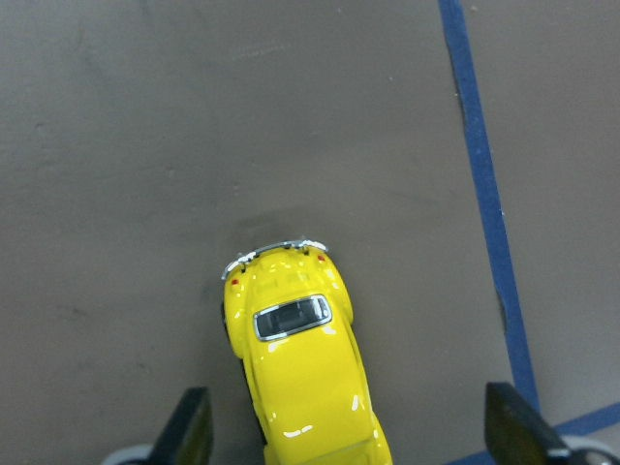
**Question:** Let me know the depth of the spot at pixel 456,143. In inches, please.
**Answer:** 7.5

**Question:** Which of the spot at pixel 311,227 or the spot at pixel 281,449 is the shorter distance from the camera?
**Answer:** spot at pixel 281,449

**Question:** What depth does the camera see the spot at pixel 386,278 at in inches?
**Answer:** 7.5

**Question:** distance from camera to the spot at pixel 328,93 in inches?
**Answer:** 7.1

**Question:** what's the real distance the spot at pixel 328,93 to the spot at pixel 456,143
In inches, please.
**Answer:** 2.3

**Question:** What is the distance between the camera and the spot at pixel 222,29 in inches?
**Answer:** 6.8

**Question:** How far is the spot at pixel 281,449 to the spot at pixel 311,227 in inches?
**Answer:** 3.2

